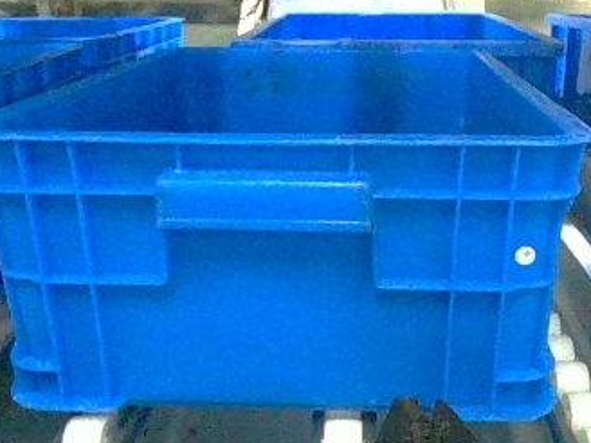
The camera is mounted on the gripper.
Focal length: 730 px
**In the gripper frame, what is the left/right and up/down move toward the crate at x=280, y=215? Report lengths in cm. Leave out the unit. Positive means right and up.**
(-4.5, -8.2)

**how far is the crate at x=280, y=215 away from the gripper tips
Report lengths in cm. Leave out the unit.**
25.2

